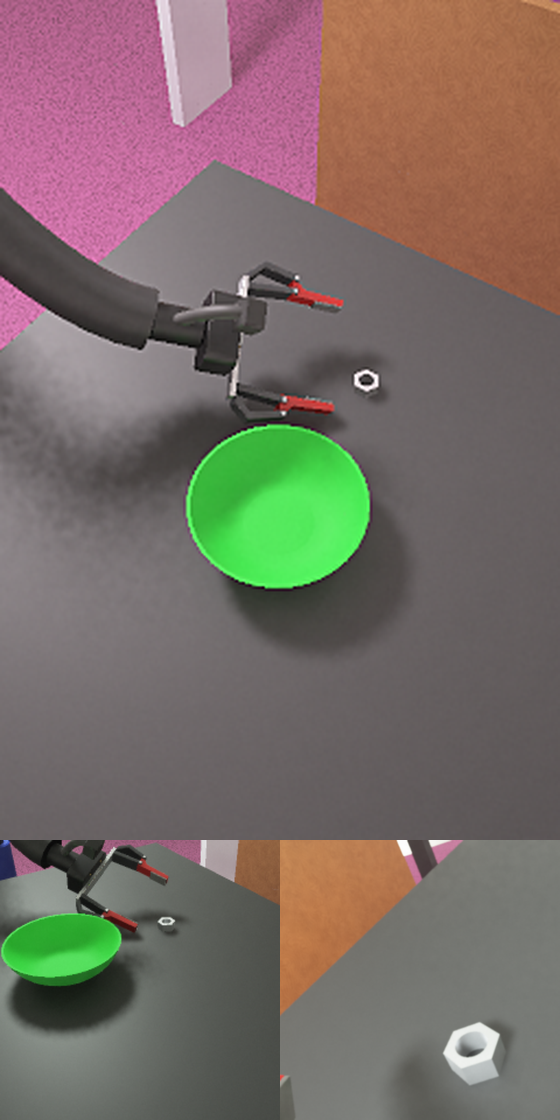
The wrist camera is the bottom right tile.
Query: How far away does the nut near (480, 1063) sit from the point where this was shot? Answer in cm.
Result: Approximately 14.1 cm.
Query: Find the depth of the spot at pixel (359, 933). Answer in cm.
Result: 77.7 cm, roughly.
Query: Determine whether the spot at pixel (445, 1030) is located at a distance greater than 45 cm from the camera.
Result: no
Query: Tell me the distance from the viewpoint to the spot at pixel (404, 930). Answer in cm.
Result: Estimated at 34.9 cm.
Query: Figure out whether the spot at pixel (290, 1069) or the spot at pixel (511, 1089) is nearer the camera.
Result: Going with the spot at pixel (511, 1089).
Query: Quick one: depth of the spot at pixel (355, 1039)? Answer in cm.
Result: 21.8 cm from the camera.
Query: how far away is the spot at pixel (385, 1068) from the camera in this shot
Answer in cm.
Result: 18.3 cm.
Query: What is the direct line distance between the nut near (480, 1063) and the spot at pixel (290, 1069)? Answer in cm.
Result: Around 14.8 cm, point to point.
